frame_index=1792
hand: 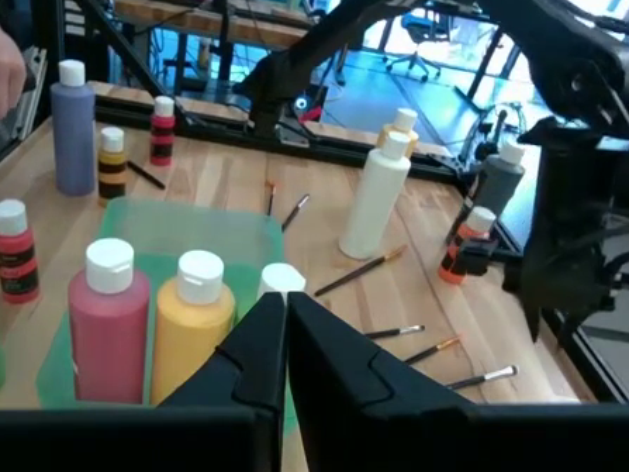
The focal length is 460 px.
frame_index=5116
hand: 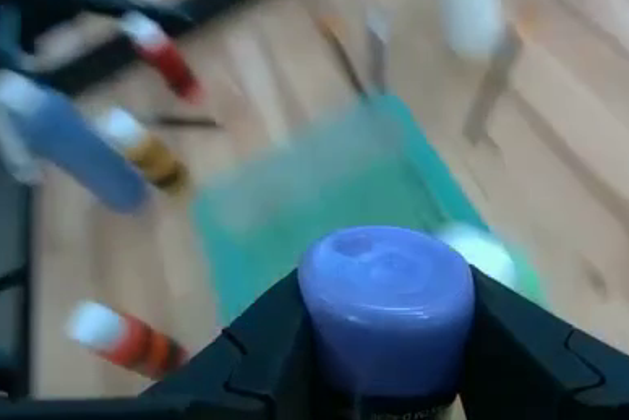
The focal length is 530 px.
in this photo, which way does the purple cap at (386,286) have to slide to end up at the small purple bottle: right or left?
Left
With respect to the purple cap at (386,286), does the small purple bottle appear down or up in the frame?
Up
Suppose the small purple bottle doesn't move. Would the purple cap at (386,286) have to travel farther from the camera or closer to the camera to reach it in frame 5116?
Farther
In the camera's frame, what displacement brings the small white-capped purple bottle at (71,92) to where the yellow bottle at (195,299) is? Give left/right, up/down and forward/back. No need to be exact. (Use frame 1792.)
Right: 0.17 meters, down: 0.20 meters, back: 0.25 meters
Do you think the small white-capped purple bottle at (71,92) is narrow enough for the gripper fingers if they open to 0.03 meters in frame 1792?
Nope
